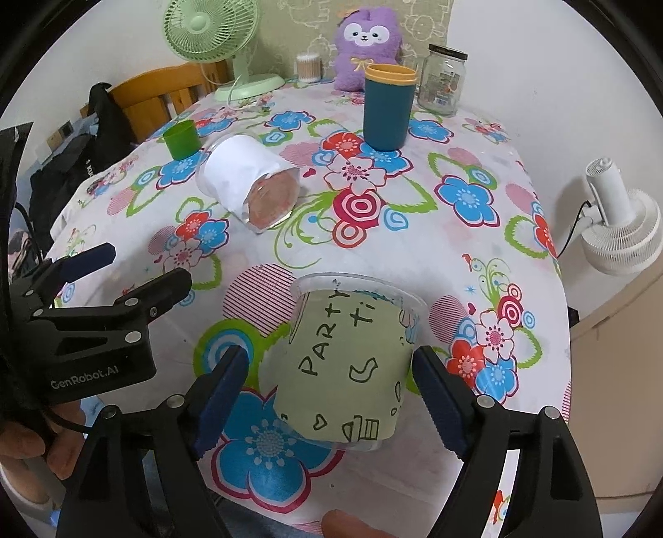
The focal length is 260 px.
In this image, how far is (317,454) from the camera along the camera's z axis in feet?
0.43

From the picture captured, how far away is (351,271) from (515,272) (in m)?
0.16

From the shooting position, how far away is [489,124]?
15.06 inches

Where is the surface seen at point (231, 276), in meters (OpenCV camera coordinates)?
(-0.079, -0.005, 0.195)

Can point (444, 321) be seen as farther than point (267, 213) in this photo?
No

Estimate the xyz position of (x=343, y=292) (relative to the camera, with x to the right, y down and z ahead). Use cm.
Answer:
(0.6, 0.5, 11.0)

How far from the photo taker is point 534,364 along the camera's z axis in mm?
150

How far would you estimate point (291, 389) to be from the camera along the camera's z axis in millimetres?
98

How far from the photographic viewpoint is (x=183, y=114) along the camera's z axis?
1.359 ft

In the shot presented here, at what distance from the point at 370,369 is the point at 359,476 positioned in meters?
0.09

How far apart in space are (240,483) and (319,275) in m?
0.16

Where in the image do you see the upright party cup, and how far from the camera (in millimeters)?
(348, 364), 96 millimeters

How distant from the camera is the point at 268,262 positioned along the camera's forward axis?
202 millimetres

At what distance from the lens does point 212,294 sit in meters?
0.19

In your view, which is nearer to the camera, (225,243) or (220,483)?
(220,483)

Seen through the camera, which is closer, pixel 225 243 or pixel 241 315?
pixel 241 315

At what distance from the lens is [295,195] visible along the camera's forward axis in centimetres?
22.3

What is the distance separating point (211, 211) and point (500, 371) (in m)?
0.30
